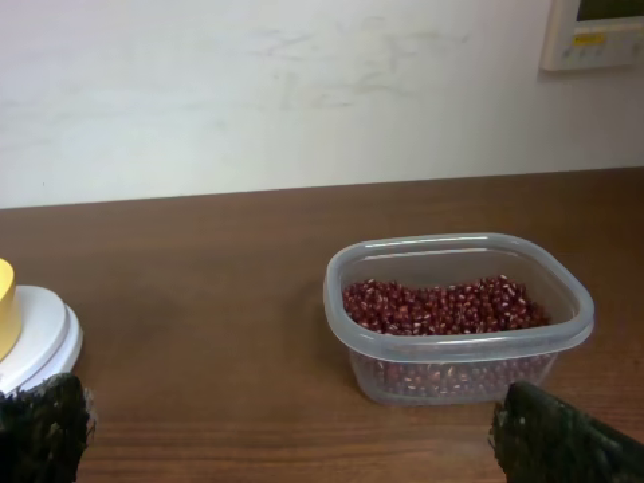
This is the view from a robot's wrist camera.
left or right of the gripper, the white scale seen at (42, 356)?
left
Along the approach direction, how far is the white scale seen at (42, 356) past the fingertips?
approx. 173 millimeters
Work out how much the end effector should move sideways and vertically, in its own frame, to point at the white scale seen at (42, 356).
182 millimeters left and 132 millimeters down
